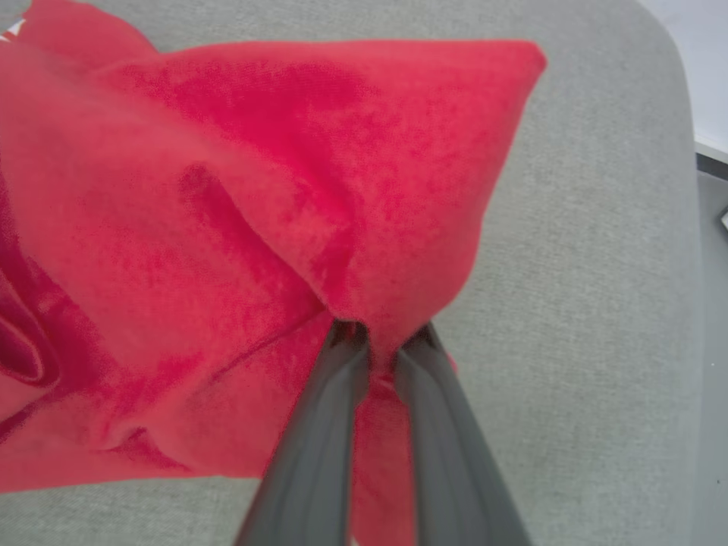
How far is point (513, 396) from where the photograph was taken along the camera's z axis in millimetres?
170

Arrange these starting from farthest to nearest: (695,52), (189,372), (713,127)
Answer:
(713,127) > (695,52) > (189,372)

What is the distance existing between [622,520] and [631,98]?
24.2 cm

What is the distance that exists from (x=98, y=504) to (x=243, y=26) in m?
0.21

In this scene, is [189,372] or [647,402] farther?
[647,402]

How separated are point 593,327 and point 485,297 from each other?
6.2cm

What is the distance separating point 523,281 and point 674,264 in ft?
0.34

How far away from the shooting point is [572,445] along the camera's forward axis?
172 millimetres

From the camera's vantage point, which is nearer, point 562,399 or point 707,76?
point 562,399

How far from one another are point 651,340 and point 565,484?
91 millimetres

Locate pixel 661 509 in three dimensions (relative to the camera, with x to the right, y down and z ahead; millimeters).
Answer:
(150, 120, 177)

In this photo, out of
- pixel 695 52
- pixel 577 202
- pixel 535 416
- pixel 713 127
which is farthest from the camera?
pixel 713 127

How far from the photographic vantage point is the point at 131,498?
13.9 centimetres

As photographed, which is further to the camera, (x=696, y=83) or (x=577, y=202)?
(x=696, y=83)

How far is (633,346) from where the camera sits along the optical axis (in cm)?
18.9

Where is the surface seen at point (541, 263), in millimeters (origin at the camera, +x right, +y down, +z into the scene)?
(90, -5, 186)

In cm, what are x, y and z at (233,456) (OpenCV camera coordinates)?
(-4.8, 6.7, 13.6)

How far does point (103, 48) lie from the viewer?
152 mm

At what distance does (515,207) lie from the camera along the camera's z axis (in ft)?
0.62

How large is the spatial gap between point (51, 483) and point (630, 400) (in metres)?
0.25

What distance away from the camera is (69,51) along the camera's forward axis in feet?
0.49

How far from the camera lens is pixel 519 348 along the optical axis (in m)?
0.17

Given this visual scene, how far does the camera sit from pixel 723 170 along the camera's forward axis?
67.9cm
